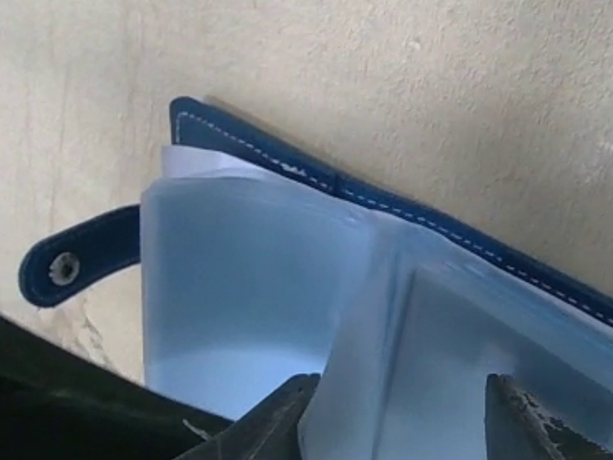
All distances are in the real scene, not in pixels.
Prompt: Based on this photo, what's the distance between the spot at pixel <9, 454> and the spot at pixel <24, 130>?
Response: Around 177 mm, point to point.

Prompt: what is distance of the spot at pixel <412, 271> to the camera
Response: Roughly 161 mm from the viewpoint.

Prompt: Is the spot at pixel <283, 361> in excess of 100 mm from the lens?
Response: yes

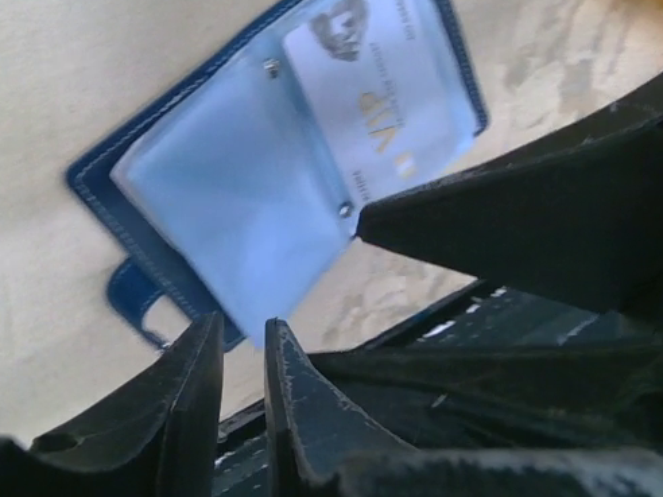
Prompt: Based on this photo, what's the distance between the spot at pixel <526, 341> and the spot at pixel <37, 352>?
Response: Around 276 mm, point to point.

Prompt: what is distance of the spot at pixel <526, 341> to the camera
Response: Roughly 362 mm from the viewpoint.

Prompt: Is the spot at pixel <37, 352> in excess of 300 mm from the lens?
Response: no

